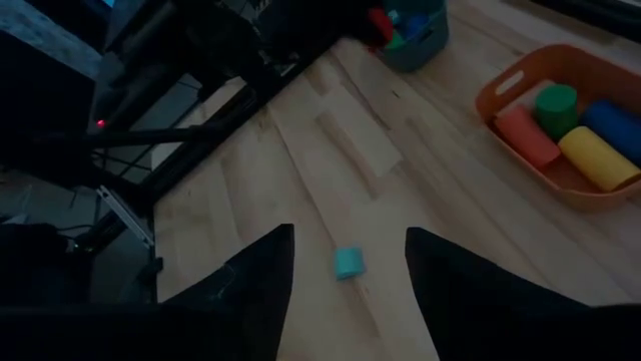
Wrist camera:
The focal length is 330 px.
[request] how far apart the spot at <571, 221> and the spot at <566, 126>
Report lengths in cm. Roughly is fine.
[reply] 9 cm
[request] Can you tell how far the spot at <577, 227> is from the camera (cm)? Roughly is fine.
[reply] 29 cm
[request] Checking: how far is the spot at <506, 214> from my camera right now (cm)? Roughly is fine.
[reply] 33 cm
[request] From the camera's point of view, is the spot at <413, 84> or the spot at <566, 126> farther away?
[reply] the spot at <413, 84>
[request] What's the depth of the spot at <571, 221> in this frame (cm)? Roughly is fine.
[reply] 29 cm
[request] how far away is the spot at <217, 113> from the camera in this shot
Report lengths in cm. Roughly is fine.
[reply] 69 cm
